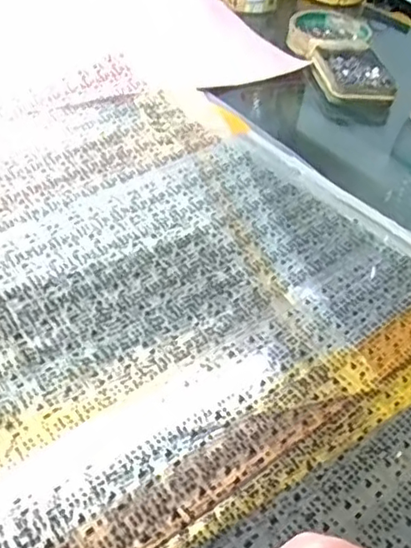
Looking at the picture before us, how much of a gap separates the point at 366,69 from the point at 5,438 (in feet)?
1.61

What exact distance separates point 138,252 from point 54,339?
81 mm

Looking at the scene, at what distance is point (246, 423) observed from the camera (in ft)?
0.87

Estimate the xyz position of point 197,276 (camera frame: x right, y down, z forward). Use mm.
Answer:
(-5, 1, 336)

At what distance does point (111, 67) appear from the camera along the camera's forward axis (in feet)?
1.64

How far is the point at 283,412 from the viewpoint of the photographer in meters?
0.27

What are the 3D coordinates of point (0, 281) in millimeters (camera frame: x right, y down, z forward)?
(-111, 4, 320)

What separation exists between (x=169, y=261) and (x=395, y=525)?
7.19 inches

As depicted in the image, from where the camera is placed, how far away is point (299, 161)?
0.44 metres

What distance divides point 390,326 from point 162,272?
130mm

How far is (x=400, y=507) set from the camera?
9.76 inches

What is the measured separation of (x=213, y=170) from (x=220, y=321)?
14.9 cm

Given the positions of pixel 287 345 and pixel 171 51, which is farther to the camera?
pixel 171 51

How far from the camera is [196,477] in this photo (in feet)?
0.80

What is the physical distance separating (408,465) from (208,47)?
46.2 centimetres

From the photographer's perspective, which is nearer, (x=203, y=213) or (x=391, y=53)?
(x=203, y=213)

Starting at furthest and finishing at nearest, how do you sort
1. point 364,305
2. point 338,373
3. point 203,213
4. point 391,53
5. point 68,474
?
point 391,53 > point 203,213 > point 364,305 > point 338,373 > point 68,474

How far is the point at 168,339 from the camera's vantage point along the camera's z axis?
0.30m

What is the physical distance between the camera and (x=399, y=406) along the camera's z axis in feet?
0.93

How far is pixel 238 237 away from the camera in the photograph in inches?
14.45

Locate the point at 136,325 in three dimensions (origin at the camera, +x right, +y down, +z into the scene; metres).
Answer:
(-0.036, 0.026, 0.302)

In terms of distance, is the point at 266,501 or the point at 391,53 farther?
the point at 391,53

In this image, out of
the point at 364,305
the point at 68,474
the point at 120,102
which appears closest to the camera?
the point at 68,474
